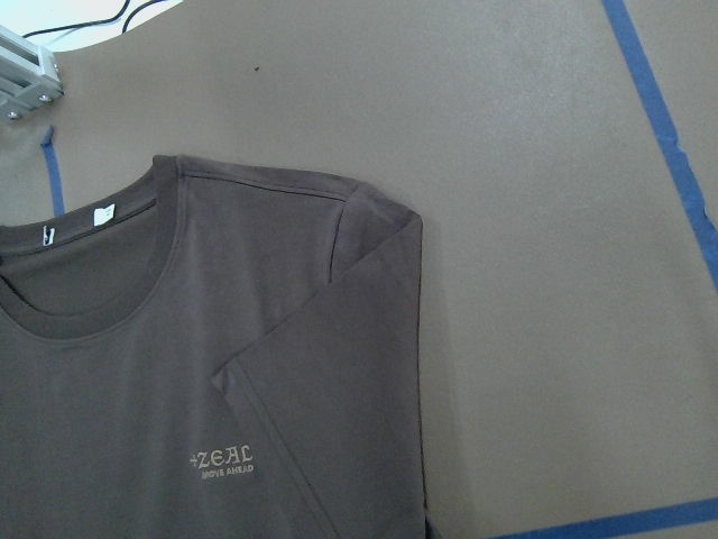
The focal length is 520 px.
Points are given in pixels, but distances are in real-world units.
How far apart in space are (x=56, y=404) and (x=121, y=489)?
8.1 centimetres

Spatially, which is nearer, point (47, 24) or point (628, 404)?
point (628, 404)

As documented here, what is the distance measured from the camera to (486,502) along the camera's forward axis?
0.277m

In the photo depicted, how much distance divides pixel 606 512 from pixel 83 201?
15.55 inches

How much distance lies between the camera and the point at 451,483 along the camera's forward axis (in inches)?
11.18

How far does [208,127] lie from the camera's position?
1.191 feet

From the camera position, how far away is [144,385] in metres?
0.351

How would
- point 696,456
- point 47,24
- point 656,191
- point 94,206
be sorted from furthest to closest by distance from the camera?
1. point 47,24
2. point 94,206
3. point 656,191
4. point 696,456

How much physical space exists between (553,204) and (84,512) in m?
0.364

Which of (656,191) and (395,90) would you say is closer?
(656,191)

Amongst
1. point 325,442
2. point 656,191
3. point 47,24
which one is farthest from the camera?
point 47,24

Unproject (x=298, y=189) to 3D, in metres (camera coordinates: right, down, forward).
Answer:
(-0.039, -0.050, 0.333)

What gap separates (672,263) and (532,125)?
0.342ft

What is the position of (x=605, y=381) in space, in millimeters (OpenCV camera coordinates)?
(126, 58, 267)

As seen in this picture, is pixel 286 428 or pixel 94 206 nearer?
pixel 286 428

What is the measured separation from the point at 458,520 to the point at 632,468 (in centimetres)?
9.3

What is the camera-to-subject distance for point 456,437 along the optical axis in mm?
286

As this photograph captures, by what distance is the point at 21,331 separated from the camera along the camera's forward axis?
39.2 centimetres

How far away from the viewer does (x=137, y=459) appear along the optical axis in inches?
13.60

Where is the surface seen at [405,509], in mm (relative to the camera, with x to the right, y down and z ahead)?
(24, 130, 281)

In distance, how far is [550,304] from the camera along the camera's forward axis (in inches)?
11.01

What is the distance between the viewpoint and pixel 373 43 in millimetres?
332

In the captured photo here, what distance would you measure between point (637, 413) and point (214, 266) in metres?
0.261
